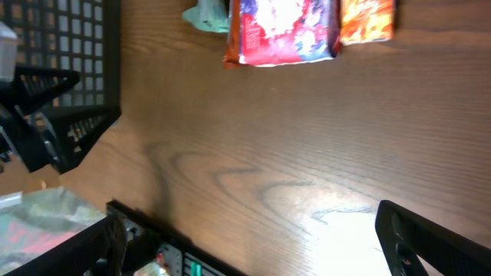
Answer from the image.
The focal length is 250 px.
### how far till the fingertips are even with the orange bar wrapper at (367, 14)
Use mm. Number only.
219

### how much to move the arm left or right and up or down so it lines up with the orange bar wrapper at (367, 14)
Use mm.
right: 129, then up: 80

